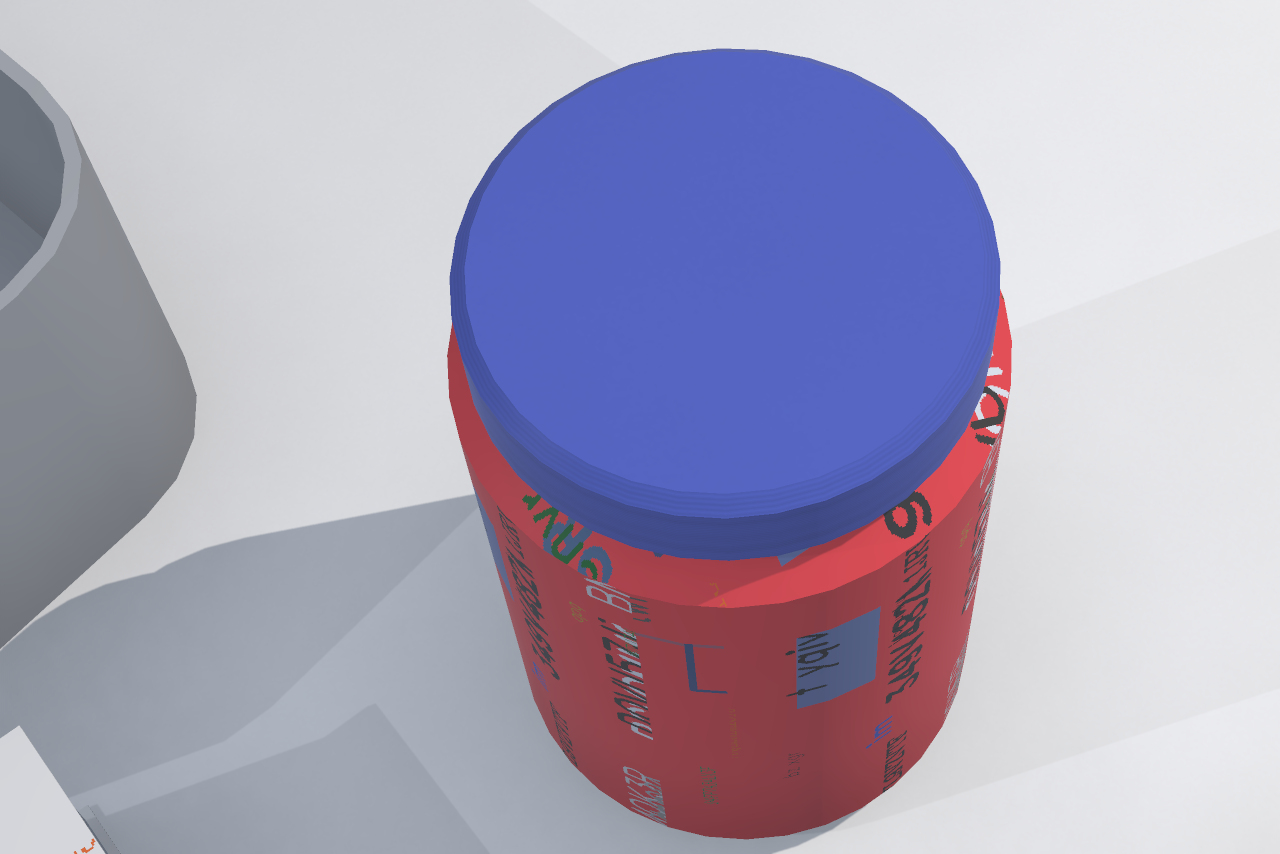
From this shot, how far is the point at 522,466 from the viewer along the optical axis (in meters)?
0.26

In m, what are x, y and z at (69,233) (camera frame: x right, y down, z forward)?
(-0.080, -0.027, 0.319)

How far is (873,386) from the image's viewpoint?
0.820ft

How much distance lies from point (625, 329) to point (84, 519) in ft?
0.46

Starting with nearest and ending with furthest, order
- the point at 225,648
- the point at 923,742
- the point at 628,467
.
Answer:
1. the point at 628,467
2. the point at 923,742
3. the point at 225,648

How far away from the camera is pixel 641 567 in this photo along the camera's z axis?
0.855ft

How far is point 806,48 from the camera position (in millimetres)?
411

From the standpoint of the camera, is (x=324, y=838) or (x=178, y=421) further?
(x=178, y=421)

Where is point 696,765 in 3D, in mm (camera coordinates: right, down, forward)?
(8, 46, 309)

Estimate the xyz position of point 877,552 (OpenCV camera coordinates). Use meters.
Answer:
(0.027, 0.014, 0.261)

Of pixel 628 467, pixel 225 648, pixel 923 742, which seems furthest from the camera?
pixel 225 648

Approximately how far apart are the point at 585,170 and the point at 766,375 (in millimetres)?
35

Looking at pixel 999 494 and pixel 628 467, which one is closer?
pixel 628 467

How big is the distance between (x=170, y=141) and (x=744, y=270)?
18.3 cm

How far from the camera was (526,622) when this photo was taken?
30.2 cm

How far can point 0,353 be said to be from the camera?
0.32 m

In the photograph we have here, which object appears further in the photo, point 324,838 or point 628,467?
point 324,838

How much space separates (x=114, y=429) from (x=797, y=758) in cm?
12.1

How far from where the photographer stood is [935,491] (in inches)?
10.35

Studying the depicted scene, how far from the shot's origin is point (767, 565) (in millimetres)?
259

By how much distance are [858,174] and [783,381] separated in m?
0.03

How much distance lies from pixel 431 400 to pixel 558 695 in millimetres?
81

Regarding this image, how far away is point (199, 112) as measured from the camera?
0.41m
